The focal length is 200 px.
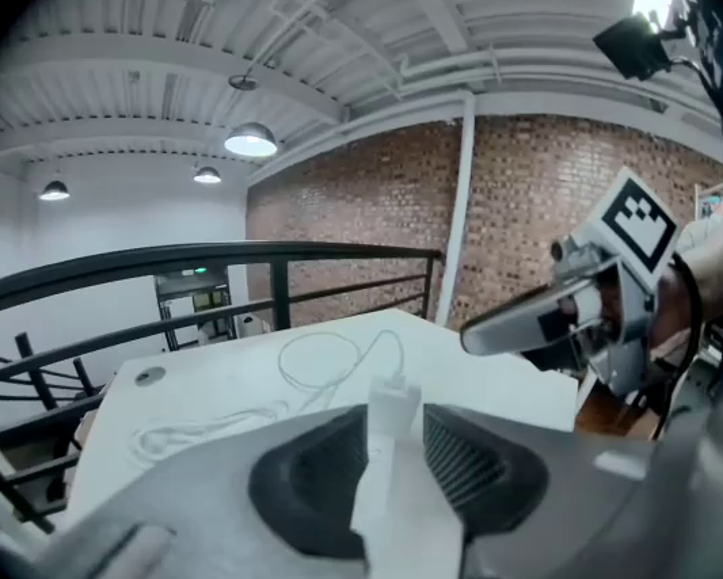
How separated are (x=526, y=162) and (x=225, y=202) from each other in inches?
226.49

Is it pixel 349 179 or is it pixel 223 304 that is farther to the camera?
pixel 223 304

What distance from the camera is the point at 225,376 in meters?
0.313

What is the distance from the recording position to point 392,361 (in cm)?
39.4

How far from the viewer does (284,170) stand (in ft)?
11.595

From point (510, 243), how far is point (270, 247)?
169.0 cm

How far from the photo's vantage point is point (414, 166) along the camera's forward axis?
1877mm

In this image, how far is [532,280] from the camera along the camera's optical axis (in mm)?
1307

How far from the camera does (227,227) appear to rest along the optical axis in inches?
181.34

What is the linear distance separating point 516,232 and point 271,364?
1.827 metres

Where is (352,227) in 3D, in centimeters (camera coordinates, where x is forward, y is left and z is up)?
(252.1, 12.6, 78.0)

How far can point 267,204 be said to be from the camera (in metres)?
4.021

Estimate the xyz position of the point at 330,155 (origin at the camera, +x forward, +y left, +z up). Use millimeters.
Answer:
(2676, 478, 1916)

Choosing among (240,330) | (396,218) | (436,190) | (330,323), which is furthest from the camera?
(240,330)

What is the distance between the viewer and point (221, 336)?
5406 millimetres

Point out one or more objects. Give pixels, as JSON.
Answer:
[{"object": "white charger", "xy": [392, 400]}]

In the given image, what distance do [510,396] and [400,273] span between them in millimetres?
1902
